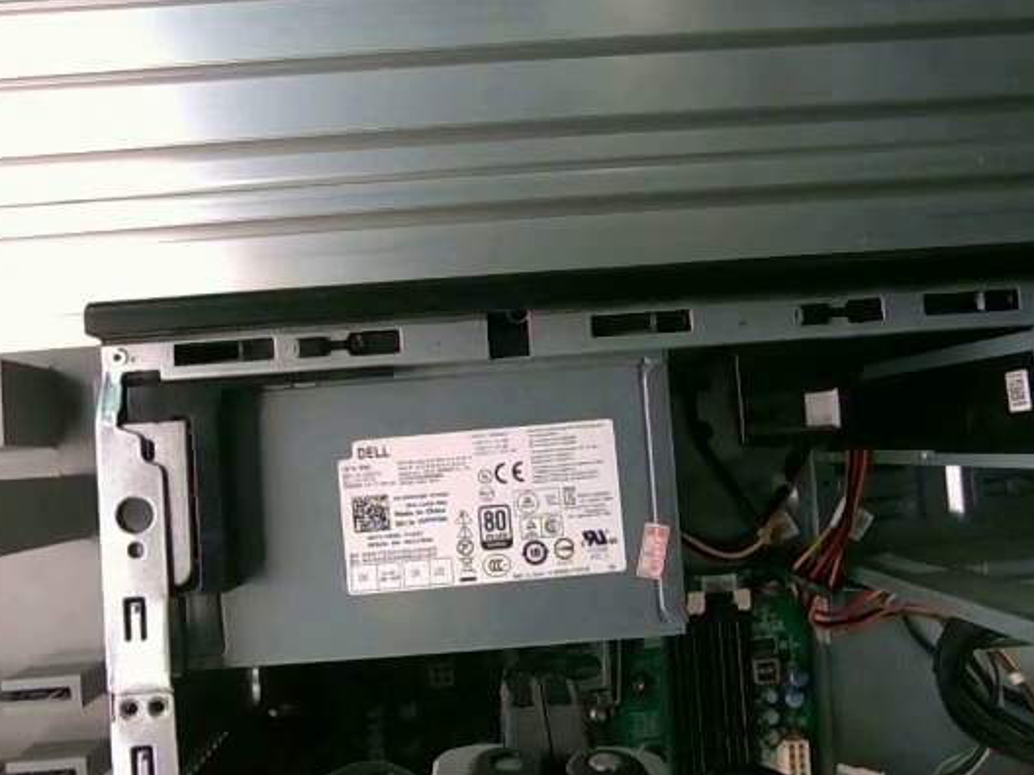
Q: Please check if the white sticker seen at (480, 505)'s width goes beyond 0.02 m. Answer in JSON.
A: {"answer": true}
Q: Work out how long the white sticker seen at (480, 505) is. Use metres. Answer in JSON.
A: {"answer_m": 0.078}
Q: In three-dimensional space, how far apart are the white sticker seen at (480, 505) and the small pink sticker seen at (655, 541) in metres? Answer in JSON.
A: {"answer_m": 0.049}
